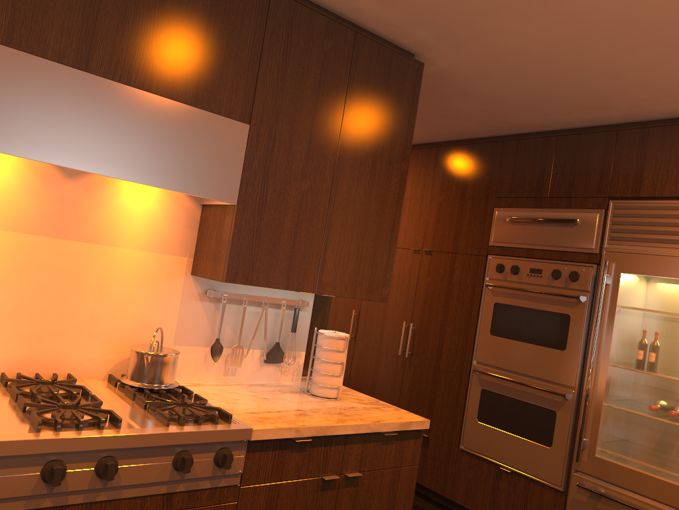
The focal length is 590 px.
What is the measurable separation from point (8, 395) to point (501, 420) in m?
2.81

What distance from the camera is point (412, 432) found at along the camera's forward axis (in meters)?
2.51

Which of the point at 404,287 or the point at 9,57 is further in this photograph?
the point at 404,287

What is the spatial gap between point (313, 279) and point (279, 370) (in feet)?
1.86

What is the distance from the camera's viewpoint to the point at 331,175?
2567mm

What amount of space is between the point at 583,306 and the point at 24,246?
9.39ft

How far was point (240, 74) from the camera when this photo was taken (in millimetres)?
2257

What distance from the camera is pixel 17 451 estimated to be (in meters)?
1.53

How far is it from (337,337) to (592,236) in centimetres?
173

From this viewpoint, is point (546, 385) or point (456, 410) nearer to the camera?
point (546, 385)

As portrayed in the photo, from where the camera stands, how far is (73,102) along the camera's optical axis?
6.21 feet

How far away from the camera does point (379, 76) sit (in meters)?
2.70

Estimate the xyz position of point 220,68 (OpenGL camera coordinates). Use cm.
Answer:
(-45, 70, -220)

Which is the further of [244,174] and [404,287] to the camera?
[404,287]

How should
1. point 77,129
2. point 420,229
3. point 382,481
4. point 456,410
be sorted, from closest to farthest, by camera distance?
1. point 77,129
2. point 382,481
3. point 456,410
4. point 420,229

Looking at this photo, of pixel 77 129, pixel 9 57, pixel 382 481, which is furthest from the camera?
pixel 382 481

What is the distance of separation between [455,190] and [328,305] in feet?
5.26

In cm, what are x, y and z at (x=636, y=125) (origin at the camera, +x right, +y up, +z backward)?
(169, 74, -335)

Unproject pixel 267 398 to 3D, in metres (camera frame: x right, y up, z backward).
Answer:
(-0.30, -0.60, -2.47)

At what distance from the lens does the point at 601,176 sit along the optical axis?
3429 millimetres

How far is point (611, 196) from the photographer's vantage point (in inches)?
132

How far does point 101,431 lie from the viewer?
1.69 metres

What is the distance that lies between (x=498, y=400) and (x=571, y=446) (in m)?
0.52
